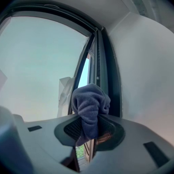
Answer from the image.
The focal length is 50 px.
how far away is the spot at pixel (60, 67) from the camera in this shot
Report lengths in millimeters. 269 mm.
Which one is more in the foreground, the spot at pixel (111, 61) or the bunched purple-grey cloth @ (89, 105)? The bunched purple-grey cloth @ (89, 105).
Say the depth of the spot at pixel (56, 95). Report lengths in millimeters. 277 mm.
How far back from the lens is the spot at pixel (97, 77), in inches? 5.6 in.
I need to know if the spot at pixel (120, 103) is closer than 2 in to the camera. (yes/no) No.
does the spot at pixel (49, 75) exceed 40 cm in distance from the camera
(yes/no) No.
